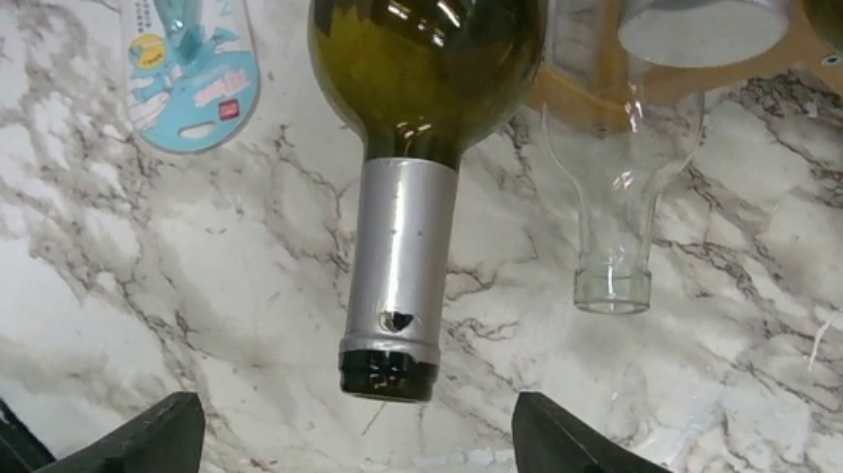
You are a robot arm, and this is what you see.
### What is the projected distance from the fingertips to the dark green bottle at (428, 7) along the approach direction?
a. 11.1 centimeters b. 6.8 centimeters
a. 11.1 centimeters

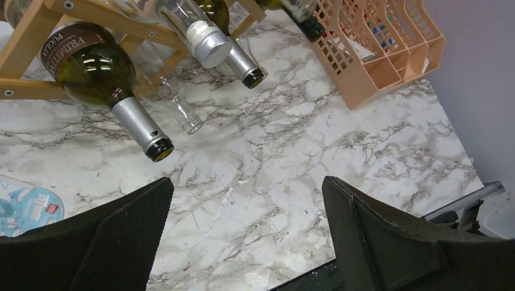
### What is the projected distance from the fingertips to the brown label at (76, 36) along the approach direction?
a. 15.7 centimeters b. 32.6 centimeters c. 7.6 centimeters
a. 15.7 centimeters

